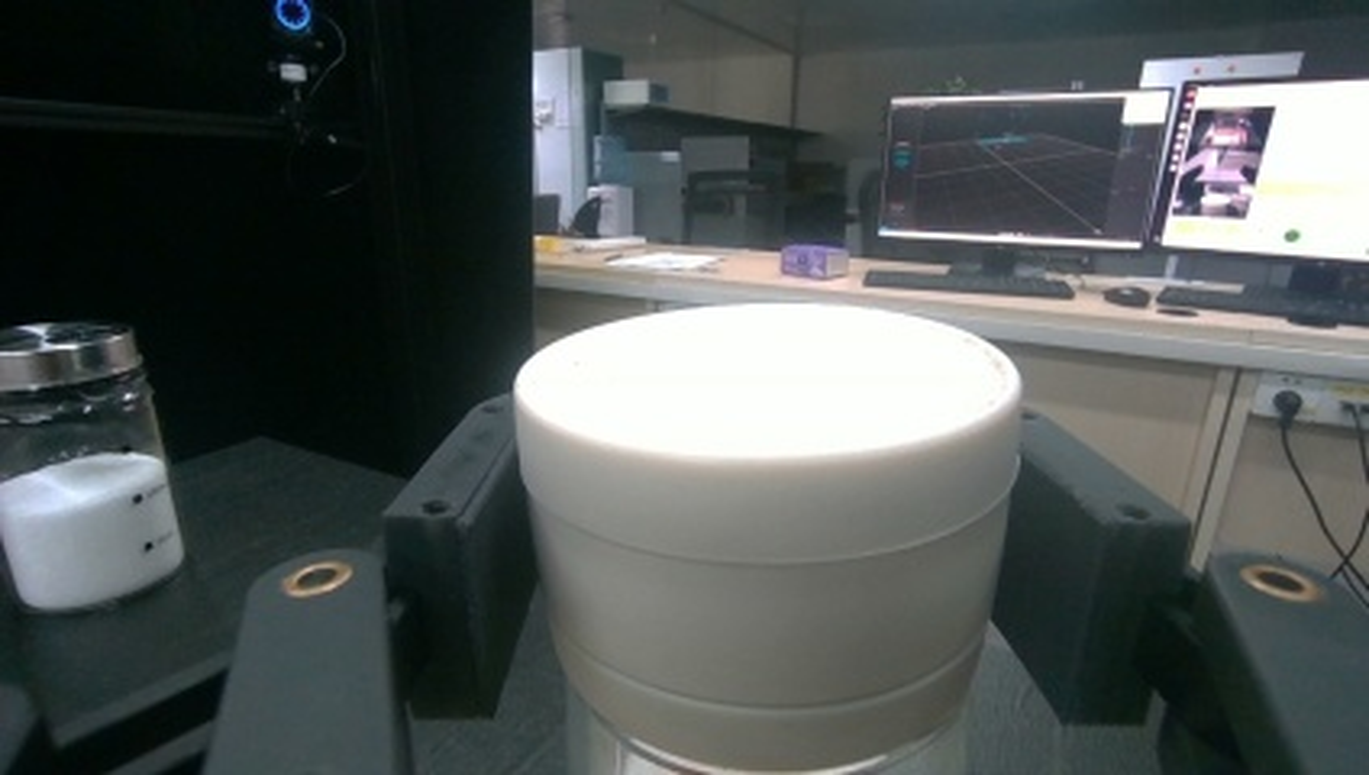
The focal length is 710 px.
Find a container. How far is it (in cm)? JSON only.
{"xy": [766, 402], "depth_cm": 7.0}
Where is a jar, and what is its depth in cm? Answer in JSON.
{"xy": [79, 469], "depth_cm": 25.5}
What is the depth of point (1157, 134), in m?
1.506
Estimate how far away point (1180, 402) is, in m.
1.256
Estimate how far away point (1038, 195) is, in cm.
164.4
